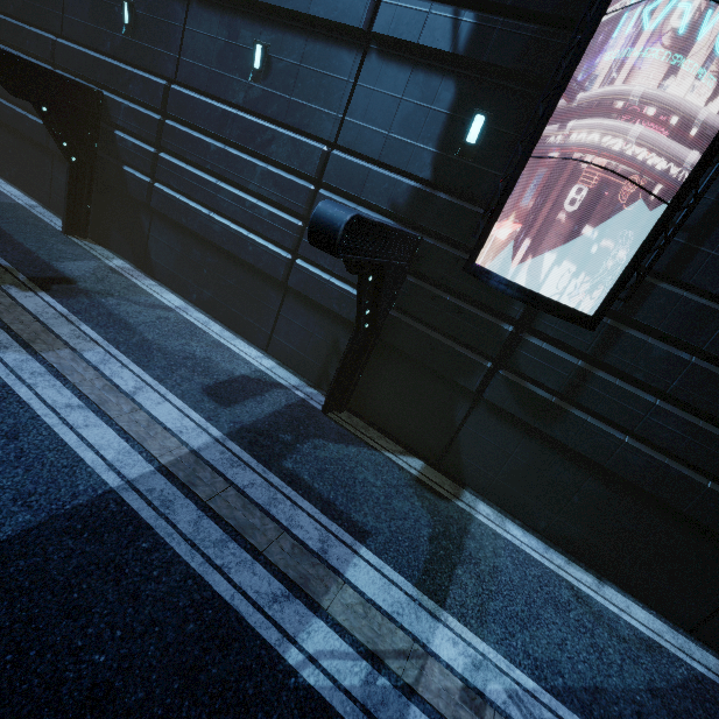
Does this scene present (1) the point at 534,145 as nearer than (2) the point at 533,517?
Yes

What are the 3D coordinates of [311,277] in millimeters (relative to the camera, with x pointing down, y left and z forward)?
(-2186, 1287, 10017)

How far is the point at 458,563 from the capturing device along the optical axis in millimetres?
7043

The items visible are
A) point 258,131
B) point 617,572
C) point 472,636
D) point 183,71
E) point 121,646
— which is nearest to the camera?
point 121,646

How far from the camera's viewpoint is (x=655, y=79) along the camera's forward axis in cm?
635

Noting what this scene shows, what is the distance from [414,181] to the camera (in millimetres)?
8798

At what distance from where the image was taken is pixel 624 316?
7.16 metres

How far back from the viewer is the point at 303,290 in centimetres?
1020

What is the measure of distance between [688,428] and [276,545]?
7704 mm

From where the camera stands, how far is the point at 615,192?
7.02m

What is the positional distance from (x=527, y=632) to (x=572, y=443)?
3667 millimetres

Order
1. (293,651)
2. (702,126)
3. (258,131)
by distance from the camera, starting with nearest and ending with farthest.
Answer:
(293,651)
(702,126)
(258,131)

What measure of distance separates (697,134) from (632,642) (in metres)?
9.17

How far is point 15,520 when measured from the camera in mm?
4727

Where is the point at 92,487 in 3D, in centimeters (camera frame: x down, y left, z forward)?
(191, 398, 551)

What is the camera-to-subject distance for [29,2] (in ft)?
43.9

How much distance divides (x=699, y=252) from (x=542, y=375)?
335cm

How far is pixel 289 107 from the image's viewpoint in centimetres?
964

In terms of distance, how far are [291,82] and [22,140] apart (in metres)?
13.4

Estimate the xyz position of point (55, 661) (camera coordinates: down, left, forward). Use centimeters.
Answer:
(307, 309, 375)

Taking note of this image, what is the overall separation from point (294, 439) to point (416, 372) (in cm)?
343

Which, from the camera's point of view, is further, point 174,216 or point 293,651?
point 174,216

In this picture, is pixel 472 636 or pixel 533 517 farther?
pixel 533 517
